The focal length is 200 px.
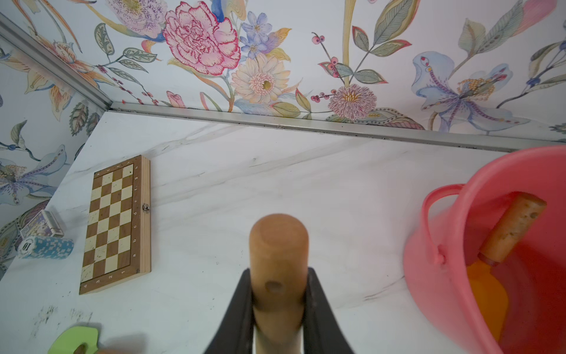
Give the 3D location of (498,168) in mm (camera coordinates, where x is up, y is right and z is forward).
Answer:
(1, 195, 173)

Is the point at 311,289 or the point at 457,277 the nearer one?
the point at 311,289

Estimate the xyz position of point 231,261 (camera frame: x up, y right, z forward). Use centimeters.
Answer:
(-15.5, -8.2, 35.9)

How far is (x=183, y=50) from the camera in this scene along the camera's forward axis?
1.282 feet

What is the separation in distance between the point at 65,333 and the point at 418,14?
739 millimetres

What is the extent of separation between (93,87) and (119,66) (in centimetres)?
17.6

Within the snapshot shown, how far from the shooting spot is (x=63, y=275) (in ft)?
1.341

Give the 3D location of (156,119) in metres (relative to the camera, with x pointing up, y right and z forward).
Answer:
(0.128, -0.325, 0.534)

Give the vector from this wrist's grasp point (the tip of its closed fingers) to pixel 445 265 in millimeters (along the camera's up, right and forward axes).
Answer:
(-23, 139, 68)

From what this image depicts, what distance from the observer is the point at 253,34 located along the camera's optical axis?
1.089 ft

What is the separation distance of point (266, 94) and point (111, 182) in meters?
0.390

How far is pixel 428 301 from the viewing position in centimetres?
25.6

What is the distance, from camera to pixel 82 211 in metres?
0.463

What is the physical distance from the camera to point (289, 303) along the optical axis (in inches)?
2.93

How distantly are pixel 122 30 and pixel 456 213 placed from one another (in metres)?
0.577

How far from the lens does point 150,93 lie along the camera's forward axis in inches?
20.95

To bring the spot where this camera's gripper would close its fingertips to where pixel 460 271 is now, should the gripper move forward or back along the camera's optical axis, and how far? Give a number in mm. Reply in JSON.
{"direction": "forward", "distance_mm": 56}

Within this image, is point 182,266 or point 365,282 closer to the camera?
point 365,282

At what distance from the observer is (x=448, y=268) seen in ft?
0.518

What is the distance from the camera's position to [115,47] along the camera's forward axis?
0.424 m

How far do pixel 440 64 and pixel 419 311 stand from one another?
344mm

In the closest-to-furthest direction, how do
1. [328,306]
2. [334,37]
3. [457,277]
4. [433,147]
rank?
[328,306], [457,277], [334,37], [433,147]

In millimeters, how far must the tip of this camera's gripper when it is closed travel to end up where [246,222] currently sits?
295

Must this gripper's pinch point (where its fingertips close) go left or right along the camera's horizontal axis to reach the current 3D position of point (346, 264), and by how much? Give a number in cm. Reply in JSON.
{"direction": "right", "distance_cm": 11.4}

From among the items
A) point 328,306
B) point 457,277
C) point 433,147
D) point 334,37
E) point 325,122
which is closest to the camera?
point 328,306

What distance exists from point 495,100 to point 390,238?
27.5 cm

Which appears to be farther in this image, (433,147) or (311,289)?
(433,147)
